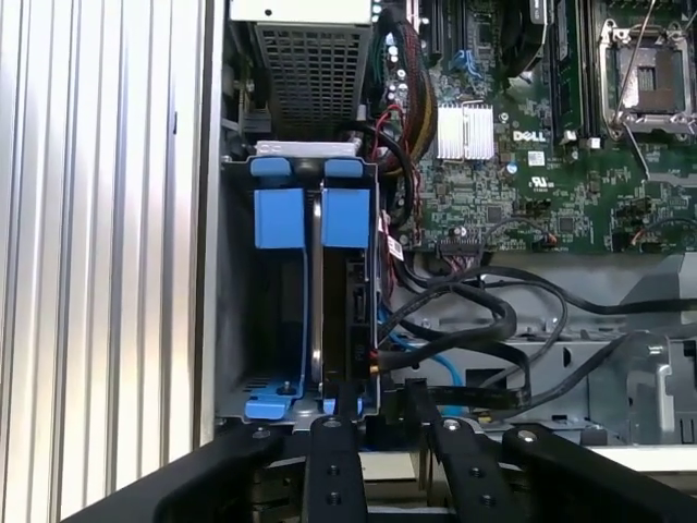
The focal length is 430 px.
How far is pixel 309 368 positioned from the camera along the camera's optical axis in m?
0.217

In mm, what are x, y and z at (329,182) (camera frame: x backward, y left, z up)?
(-195, 8, 38)

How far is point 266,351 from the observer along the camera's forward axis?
1.024 feet

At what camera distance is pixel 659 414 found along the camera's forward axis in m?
0.190

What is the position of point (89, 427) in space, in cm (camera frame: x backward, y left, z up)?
(-32.3, 19.5, -12.1)

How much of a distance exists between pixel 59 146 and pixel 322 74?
0.796 feet

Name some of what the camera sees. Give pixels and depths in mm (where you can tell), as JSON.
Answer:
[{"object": "blue wire", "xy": [455, 377]}, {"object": "disk", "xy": [354, 311], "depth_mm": 193}, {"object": "motherboard", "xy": [523, 143], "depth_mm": 342}]

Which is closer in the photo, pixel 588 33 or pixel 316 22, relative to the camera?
pixel 316 22

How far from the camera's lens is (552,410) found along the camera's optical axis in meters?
0.246

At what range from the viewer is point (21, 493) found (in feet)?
1.033

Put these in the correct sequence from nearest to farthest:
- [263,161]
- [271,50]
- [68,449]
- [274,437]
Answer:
[274,437], [263,161], [271,50], [68,449]

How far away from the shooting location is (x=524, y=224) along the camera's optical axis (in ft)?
1.107

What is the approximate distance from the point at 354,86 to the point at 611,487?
0.221 meters

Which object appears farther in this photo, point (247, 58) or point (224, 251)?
point (247, 58)

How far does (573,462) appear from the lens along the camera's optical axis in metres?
0.089

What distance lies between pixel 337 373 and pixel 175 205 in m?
0.225

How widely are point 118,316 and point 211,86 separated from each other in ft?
0.739

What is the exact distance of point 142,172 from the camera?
1.129ft
